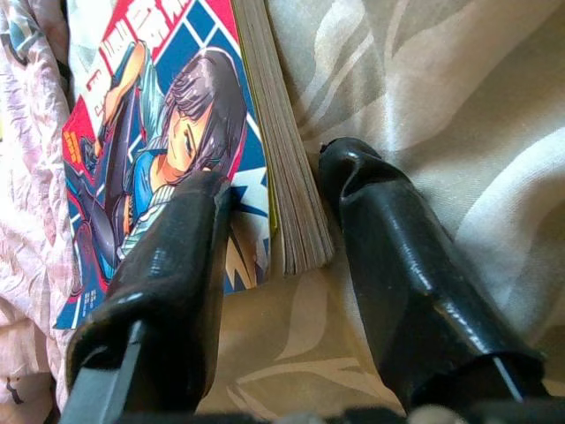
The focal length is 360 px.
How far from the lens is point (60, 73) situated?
0.946 ft

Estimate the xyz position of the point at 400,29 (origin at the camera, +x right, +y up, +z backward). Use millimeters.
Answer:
(28, 41, -80)

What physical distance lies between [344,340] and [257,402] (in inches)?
2.51

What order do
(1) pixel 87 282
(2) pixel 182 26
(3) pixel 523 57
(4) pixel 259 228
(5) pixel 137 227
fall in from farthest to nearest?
(1) pixel 87 282, (5) pixel 137 227, (2) pixel 182 26, (4) pixel 259 228, (3) pixel 523 57

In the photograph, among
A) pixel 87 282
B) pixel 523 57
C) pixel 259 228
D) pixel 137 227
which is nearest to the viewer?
pixel 523 57

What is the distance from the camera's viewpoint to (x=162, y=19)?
0.14 meters

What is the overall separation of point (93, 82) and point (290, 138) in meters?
0.17

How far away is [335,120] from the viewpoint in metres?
0.10

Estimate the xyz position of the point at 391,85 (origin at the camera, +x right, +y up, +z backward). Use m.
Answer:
(0.027, 0.030, -0.084)

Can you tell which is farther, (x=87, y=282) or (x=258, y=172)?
(x=87, y=282)

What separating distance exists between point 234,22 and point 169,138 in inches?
2.10

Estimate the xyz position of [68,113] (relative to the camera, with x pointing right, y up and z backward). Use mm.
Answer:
(-167, 76, -278)

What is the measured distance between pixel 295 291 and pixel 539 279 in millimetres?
59

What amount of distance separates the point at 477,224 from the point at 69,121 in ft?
0.84

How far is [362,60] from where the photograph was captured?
0.295ft

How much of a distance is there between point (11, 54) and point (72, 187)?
18.1cm

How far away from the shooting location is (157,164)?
15.0cm

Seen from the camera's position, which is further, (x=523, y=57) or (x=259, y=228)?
(x=259, y=228)

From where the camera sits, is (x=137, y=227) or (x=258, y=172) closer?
(x=258, y=172)

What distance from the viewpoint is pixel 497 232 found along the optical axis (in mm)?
70

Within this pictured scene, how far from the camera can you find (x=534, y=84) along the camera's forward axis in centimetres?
6.6

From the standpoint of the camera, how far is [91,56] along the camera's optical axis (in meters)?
0.23

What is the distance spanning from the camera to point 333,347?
4.17 inches
